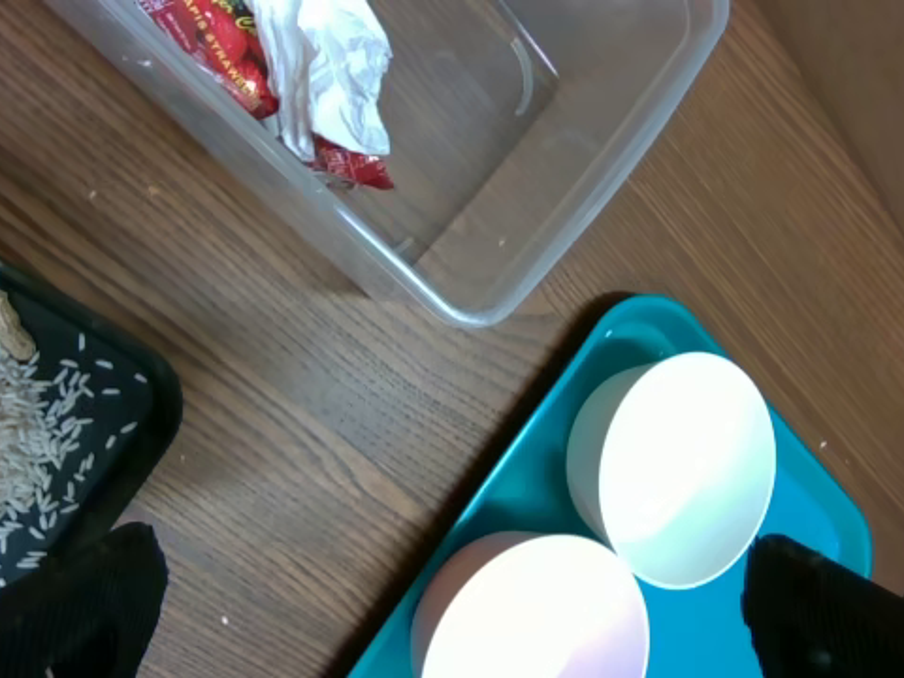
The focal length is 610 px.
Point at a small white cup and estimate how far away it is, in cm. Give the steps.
Pixel: (673, 441)
Edge pixels: (603, 538), (755, 386)
Apparent span = √((755 - 603)² + (538 - 386)²) = 215 px
True span ≈ 11.3 cm
Depth = focal length × true span / apparent span = 610 × 11.3 / 215 = 32.1 cm
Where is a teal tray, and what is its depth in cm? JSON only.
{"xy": [648, 330], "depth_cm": 35.0}
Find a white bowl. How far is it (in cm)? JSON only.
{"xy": [532, 611], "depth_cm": 30.1}
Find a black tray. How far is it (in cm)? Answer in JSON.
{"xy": [145, 403], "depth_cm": 24.1}
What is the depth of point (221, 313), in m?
0.257
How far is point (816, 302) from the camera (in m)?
0.421
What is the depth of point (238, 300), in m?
0.260
